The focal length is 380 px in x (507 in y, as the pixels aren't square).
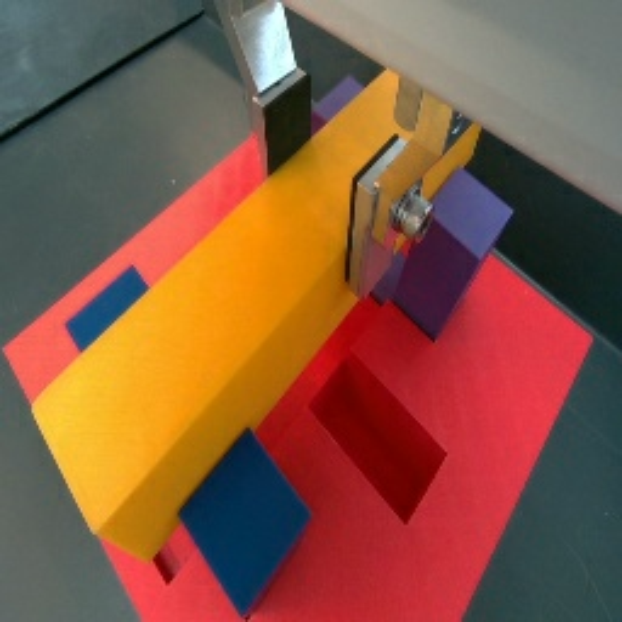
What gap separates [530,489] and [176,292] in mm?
226

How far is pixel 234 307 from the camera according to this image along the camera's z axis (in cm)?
11.4

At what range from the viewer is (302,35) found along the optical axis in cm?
34.4

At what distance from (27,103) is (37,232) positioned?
12.1 cm

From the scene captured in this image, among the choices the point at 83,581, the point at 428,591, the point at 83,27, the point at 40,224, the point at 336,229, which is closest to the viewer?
the point at 336,229

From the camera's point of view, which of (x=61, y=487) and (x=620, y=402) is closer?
(x=61, y=487)

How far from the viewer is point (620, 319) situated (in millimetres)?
256

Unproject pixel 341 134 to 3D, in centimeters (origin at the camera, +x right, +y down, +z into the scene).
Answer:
(1.5, -5.2, 14.8)

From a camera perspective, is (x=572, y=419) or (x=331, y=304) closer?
(x=331, y=304)

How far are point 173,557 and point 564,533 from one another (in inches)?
8.51

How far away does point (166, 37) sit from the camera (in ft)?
1.394

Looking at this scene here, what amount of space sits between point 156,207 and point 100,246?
1.95 inches

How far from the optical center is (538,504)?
0.224 m

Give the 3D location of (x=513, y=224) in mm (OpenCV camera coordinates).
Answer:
(157, -48, 281)

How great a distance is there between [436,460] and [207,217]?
0.560ft

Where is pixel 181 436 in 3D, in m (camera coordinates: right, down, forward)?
(-0.032, 0.024, 0.097)

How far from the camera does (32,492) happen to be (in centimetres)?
22.4

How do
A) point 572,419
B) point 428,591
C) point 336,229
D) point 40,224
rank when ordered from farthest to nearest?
point 40,224
point 572,419
point 428,591
point 336,229

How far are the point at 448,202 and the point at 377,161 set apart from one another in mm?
76

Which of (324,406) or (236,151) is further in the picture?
(236,151)

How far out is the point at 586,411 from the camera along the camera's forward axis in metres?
0.247

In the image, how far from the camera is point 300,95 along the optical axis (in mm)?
132

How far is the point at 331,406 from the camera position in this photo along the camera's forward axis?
0.780 ft
